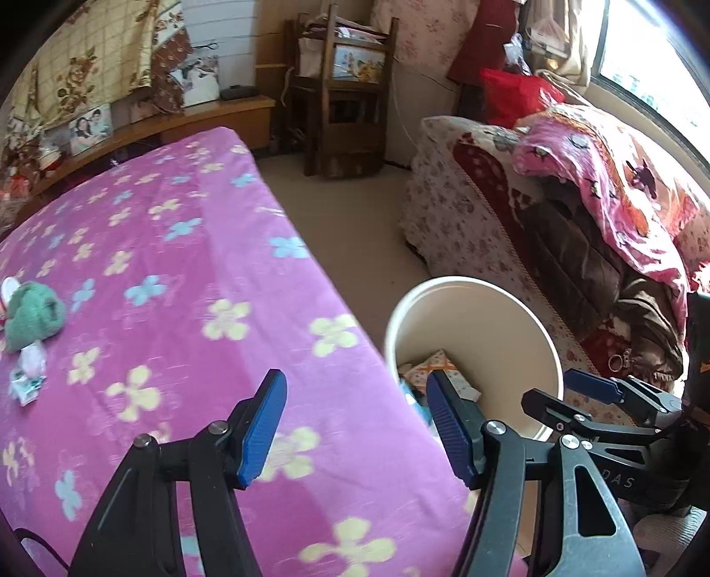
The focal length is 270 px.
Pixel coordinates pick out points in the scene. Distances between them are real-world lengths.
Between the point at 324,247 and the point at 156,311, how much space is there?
2.549 ft

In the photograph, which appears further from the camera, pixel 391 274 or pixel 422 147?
pixel 391 274

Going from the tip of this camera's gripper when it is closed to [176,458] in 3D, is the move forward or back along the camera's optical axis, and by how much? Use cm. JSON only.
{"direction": "back", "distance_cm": 6.9}

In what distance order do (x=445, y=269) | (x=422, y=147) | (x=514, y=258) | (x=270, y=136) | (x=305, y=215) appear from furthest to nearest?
(x=270, y=136), (x=305, y=215), (x=445, y=269), (x=422, y=147), (x=514, y=258)

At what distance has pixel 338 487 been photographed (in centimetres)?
13.0

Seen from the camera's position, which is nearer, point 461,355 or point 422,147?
point 461,355

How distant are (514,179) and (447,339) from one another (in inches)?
15.07

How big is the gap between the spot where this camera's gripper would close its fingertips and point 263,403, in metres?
0.051

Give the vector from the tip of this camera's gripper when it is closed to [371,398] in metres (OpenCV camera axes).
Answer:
(0.011, 0.025, 0.037)

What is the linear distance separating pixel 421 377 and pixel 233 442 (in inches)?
17.16

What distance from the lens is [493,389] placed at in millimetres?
436

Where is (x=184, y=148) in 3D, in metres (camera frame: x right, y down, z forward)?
(-0.344, -0.316, 0.405)

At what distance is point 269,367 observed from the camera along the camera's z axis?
0.559 ft

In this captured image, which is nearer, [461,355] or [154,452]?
[154,452]

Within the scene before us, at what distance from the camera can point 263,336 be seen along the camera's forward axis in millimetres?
185

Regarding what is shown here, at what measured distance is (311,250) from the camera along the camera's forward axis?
0.913 metres

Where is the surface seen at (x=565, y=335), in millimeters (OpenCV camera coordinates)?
(449, 65, 452)

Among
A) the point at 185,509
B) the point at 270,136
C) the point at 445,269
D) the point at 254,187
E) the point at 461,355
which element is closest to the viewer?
the point at 185,509

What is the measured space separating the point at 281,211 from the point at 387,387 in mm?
220

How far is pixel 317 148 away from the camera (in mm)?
1139

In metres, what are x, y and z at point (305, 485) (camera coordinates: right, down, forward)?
(-0.027, 0.101, 0.127)

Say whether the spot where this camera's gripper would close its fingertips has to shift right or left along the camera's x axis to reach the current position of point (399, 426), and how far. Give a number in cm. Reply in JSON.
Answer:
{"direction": "right", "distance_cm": 2.9}

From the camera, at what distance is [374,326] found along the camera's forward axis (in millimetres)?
747

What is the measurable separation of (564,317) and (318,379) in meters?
0.511

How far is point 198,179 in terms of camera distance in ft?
1.055

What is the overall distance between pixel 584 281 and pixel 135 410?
2.098 ft

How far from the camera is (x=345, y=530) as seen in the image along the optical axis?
11.3cm
